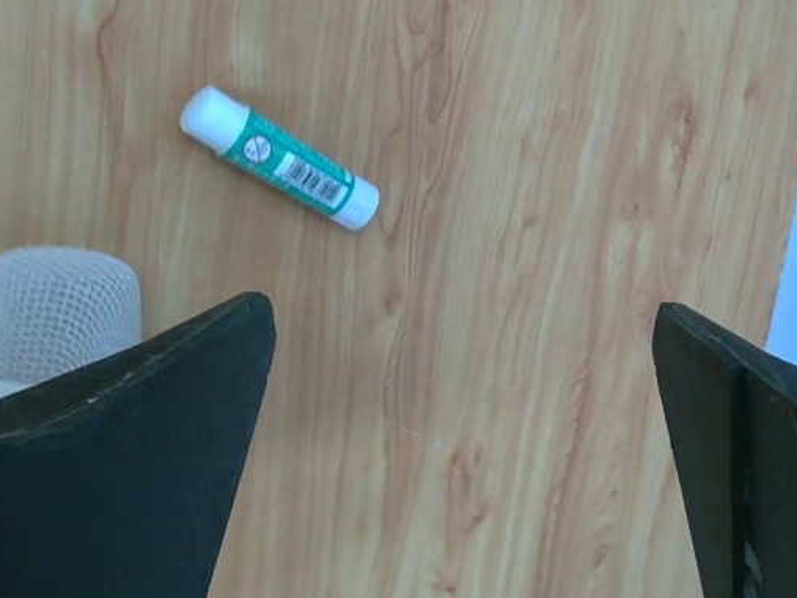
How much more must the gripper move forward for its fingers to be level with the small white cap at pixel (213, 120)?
89 mm
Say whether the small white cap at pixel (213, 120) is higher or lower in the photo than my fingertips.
higher
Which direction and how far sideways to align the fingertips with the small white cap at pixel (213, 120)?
85 mm to the left
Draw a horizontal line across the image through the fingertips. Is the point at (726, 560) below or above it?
below
